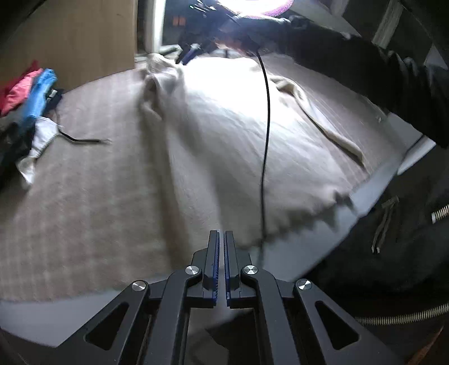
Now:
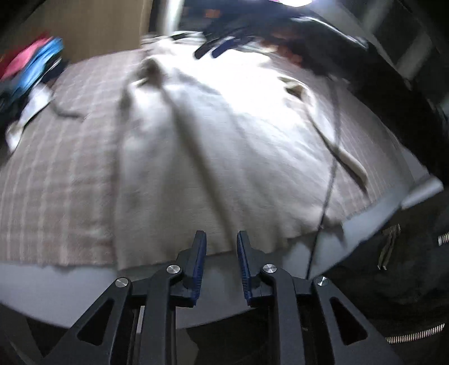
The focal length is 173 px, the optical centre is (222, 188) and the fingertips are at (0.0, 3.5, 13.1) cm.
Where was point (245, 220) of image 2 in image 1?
[275, 209]
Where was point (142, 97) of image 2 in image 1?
[160, 115]
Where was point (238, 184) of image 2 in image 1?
[265, 180]
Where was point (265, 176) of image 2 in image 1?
[284, 169]
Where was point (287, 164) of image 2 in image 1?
[297, 156]
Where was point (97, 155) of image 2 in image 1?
[134, 175]
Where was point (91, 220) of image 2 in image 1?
[149, 236]
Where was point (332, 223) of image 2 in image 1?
[342, 196]
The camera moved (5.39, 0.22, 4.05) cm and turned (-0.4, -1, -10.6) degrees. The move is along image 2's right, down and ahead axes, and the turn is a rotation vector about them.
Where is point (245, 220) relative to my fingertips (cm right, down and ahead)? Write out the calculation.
Match in image 1: (275, 209)
Lens distortion: too large to triangulate
Depth ≈ 19.6 cm
Right of the camera = (x − centre x) × depth / focal length = (245 − 222) × 19.6 / 173 = 2.6 cm
Down from the camera = (y − centre y) × depth / focal length = (220 − 188) × 19.6 / 173 = 3.6 cm
Offset = (right, down, depth) − fingertips = (2.6, 3.6, 19.6) − (0.0, 3.5, 13.1) = (2.6, 0.1, 6.5) cm
Between the fingers? no
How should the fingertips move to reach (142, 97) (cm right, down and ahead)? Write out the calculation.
Match in image 1: (160, 115)
Lens distortion: too large to triangulate
Depth ≈ 23.5 cm
Right of the camera ≈ -13.2 cm
Down from the camera ≈ -15.1 cm
Offset = (right, down, depth) − fingertips = (-13.2, -15.1, 23.5) − (0.0, 3.5, 13.1) = (-13.2, -18.6, 10.4) cm
Between the fingers? no
